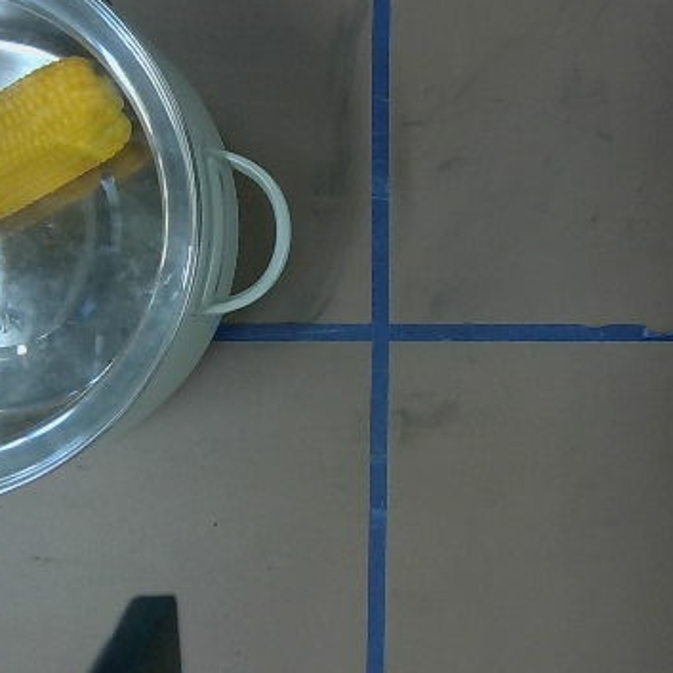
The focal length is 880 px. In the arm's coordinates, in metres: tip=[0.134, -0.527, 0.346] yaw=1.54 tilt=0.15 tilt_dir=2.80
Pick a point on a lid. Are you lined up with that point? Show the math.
Lid: at (50, 376)
Spot straight below the gripper: (373, 415)
Offset right in the picture ≈ -0.160 m
Offset up in the picture ≈ 0.029 m
Picture right, in the arm's axes = (cos(yaw), sin(yaw)) = (cos(1.54), sin(1.54)) = (0.031, 1.000)
Picture up, in the arm's axes = (-sin(yaw), cos(yaw)) = (-1.000, 0.031)
Move = offset right * picture right + offset up * picture up = -0.160 * (0.031, 1.000) + 0.029 * (-1.000, 0.031) = (-0.034, -0.159) m
Target = tip + move = (0.134, -0.527) + (-0.034, -0.159) = (0.100, -0.686) m
Distance to move = sqrt((-0.034)^2 + (-0.159)^2) = 0.163 m
Lined up (within 0.02 m)? 0.163 >= 0.02, so no
